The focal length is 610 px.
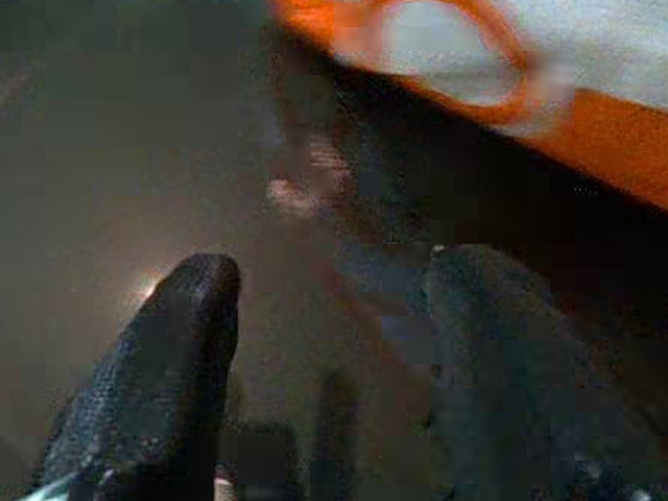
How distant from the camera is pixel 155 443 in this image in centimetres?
6.1

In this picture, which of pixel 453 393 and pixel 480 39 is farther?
pixel 480 39

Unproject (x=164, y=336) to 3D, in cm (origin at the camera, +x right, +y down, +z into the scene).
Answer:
(-2.1, 1.0, 7.2)

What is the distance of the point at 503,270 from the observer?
0.09m

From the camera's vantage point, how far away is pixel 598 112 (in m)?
0.14

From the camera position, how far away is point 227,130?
0.19 m

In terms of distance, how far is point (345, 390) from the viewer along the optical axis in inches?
6.31

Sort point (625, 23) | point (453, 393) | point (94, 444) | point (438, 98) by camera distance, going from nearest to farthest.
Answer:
point (94, 444), point (453, 393), point (625, 23), point (438, 98)

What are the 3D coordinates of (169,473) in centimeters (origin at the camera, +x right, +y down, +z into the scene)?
(-1.7, 2.2, 6.1)

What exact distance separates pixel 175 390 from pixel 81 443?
0.01m

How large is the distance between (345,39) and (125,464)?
14.5cm

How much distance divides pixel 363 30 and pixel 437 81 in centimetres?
2.6

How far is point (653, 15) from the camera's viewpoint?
114mm

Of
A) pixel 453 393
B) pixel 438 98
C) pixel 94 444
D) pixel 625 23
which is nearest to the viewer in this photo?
pixel 94 444

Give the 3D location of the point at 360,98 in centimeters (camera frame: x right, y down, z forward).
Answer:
(0.9, -5.1, 19.9)

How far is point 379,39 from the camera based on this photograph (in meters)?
0.17

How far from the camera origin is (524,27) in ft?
0.43

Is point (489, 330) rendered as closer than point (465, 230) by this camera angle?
Yes

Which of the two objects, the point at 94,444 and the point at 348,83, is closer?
the point at 94,444

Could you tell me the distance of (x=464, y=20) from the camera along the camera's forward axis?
14.2cm
